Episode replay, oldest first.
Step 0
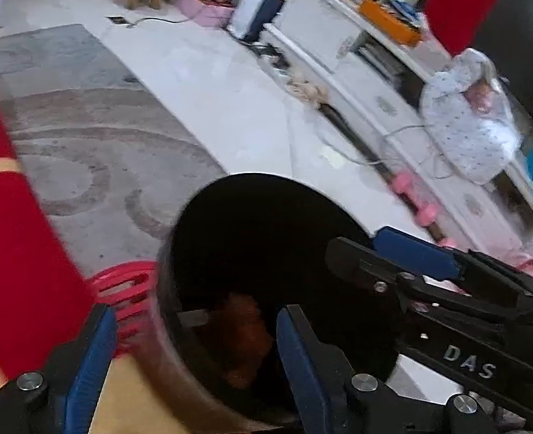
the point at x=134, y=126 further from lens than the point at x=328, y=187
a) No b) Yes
a
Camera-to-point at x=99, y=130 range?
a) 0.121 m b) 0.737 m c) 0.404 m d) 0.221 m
b
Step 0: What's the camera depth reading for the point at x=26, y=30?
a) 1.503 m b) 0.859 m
b
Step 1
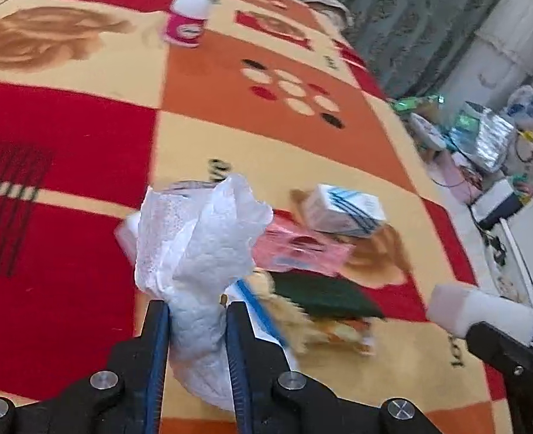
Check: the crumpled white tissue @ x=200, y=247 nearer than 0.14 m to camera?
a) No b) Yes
b
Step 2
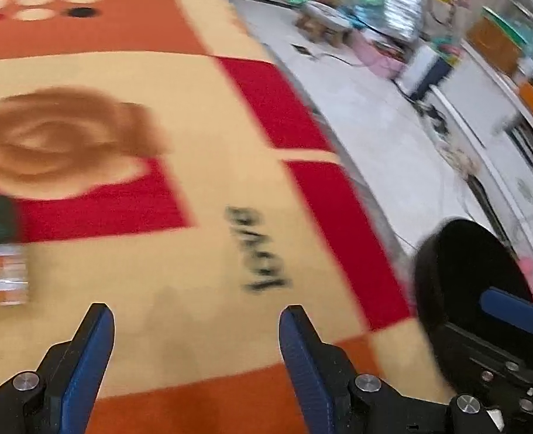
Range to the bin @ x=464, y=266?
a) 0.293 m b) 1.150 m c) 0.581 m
a
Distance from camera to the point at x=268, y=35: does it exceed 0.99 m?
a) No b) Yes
b
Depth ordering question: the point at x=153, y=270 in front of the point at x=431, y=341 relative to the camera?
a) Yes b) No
a
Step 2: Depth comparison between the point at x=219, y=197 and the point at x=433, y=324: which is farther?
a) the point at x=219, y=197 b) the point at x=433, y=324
b
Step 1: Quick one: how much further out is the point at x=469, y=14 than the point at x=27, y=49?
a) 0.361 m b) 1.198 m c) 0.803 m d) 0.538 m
b
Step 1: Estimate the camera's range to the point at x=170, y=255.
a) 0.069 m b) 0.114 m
b
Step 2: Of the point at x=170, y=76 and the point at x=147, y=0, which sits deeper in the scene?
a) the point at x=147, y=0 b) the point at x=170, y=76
a
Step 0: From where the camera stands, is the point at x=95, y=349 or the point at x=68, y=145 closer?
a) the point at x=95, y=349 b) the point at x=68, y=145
a
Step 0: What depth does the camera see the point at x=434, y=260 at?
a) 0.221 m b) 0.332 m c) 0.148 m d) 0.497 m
a
